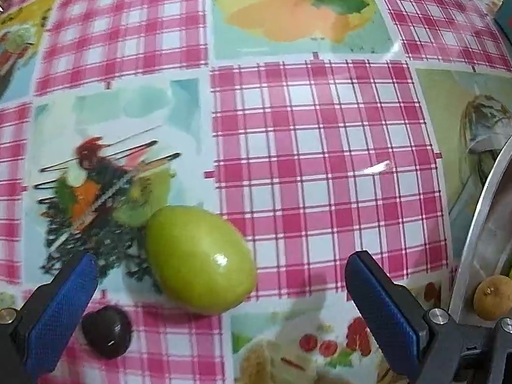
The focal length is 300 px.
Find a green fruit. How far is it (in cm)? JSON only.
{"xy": [200, 260], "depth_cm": 10.4}
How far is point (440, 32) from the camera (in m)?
0.153
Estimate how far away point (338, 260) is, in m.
0.130
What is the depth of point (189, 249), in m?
0.106
